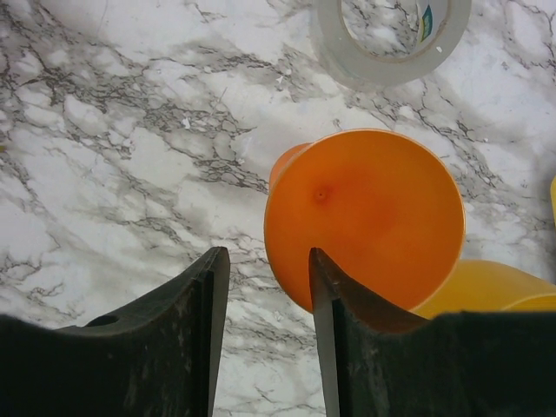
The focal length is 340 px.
[INFO] the tape roll near 354,67 horizontal side vs hand: Right
[INFO] fingers to the tape roll near 354,67 forward along the approach axis: 153 mm
